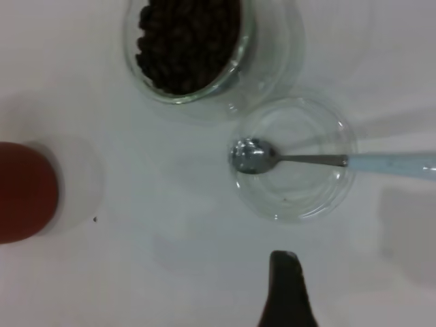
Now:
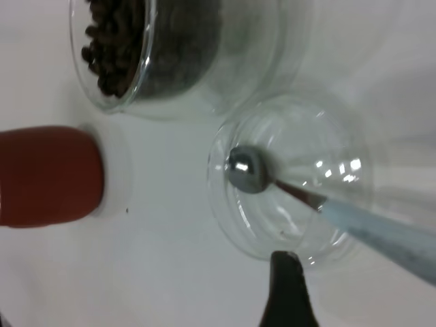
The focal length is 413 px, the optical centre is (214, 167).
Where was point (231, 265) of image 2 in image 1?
[235, 237]
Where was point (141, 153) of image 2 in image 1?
[119, 160]
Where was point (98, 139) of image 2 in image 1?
[51, 154]
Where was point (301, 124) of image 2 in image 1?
[300, 117]
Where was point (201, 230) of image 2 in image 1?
[199, 216]
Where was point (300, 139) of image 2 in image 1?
[299, 128]
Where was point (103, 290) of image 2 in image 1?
[53, 311]
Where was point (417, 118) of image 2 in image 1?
[388, 105]
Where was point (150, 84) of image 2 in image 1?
[225, 78]
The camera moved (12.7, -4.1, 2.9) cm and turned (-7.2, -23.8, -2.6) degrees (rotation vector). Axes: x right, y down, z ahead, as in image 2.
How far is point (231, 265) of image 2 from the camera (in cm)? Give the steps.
In image 1: (235, 237)
Lens distortion: small
With the camera's turn undone = (235, 237) rotated by (7.2, 23.8, 2.6) degrees = (418, 194)
Shift in x = 418 - 231 = 187 px
Pixels from centre = 418 - 214 = 204 px
Depth = (focal length * move right - pixels from centre * move ahead) / shift = (413 * 12.7 - 204 * 2.9) / 187 = (5245.1 - 591.6) / 187 = 4653.5 / 187 = 24.9 cm
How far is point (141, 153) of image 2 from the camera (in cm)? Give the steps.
In image 1: (119, 160)
Lens distortion: small
With the camera's turn undone = (119, 160) rotated by (7.2, 23.8, 2.6) degrees = (295, 107)
Shift in x = 295 - 141 = 154 px
Pixels from centre = 295 - 214 = 81 px
Depth = (focal length * move right - pixels from centre * move ahead) / shift = (413 * 12.7 - 81 * 2.9) / 154 = (5245.1 - 234.9) / 154 = 5010.2 / 154 = 32.5 cm
